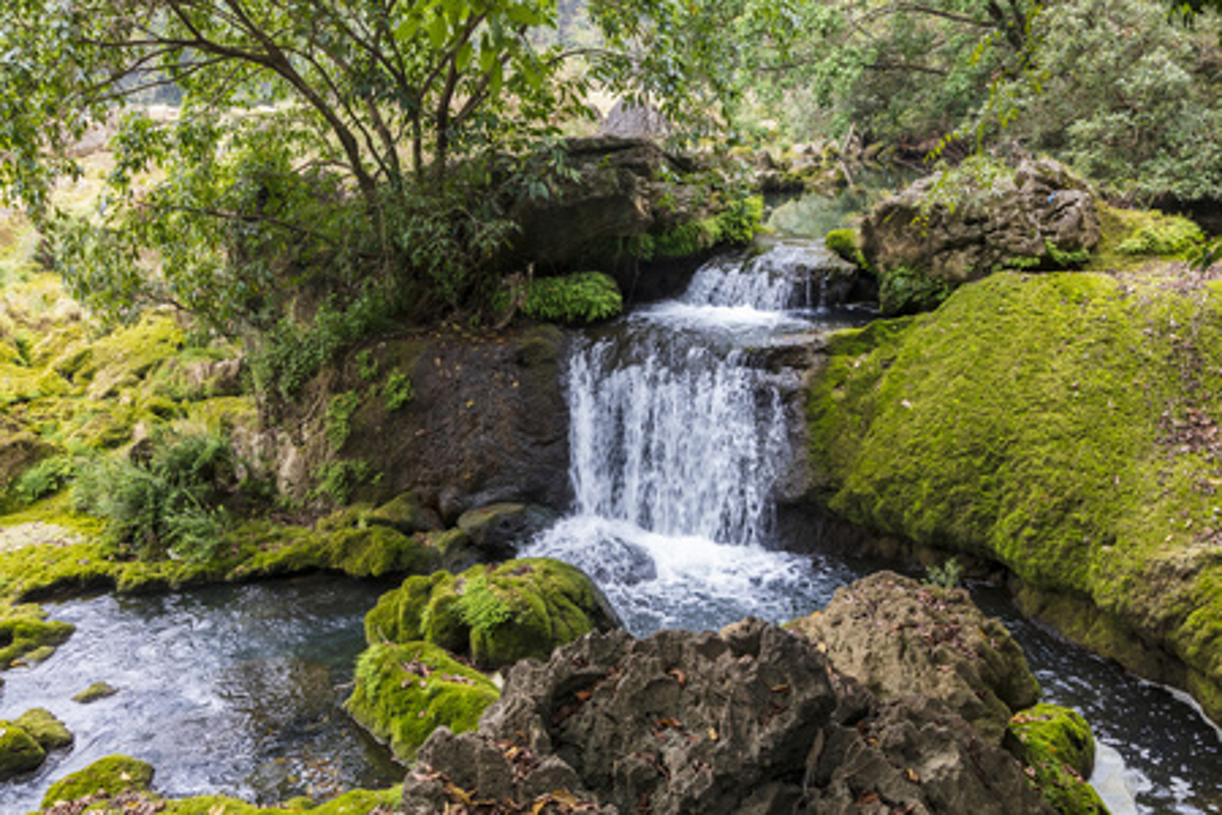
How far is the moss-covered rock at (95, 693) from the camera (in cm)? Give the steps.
Edge pixels: (73, 699), (116, 687)
Real span ≈ 38.6 cm
Span in the image = √((116 - 73)² + (699 - 687)²) = 45 px
Focal length ≈ 770 px
Distance = focal length × real span / span in the image = 770 × 38.6 / 45 = 660.5 cm
